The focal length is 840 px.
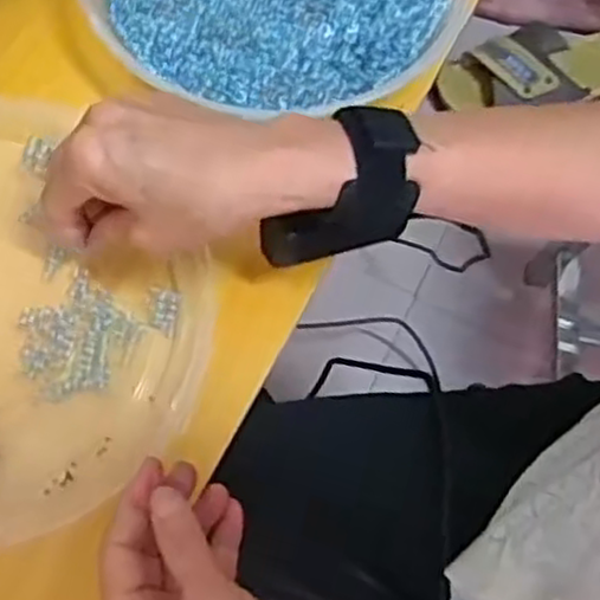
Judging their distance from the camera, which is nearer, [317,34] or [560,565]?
[560,565]

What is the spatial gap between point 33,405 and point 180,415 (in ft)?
0.247

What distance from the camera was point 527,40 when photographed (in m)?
1.075

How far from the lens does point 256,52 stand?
0.482m

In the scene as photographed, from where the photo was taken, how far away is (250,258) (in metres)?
0.457

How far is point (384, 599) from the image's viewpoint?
0.453m

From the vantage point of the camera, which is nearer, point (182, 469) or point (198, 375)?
point (182, 469)

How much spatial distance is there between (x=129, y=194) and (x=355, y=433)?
199 millimetres

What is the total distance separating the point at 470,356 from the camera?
0.958m

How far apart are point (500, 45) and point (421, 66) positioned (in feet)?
2.028

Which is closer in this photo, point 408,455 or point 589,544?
point 589,544

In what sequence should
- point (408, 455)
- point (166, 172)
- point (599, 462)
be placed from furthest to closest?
point (408, 455) → point (599, 462) → point (166, 172)

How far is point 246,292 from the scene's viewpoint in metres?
0.454

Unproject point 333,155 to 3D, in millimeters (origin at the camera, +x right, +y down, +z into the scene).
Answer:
(13, -61, 360)

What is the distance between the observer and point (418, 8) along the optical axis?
0.489 m

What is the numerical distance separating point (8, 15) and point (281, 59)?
0.537 ft

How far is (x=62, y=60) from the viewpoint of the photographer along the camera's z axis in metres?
0.482

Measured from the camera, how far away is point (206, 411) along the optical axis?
16.94 inches

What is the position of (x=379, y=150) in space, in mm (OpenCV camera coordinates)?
(32, -63, 358)

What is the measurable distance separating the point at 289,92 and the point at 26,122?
15.0 cm

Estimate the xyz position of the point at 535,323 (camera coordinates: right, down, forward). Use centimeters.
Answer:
(25.8, 2.6, 95.6)

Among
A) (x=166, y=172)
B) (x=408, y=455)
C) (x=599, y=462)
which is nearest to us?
(x=166, y=172)

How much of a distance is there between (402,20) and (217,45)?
0.107m
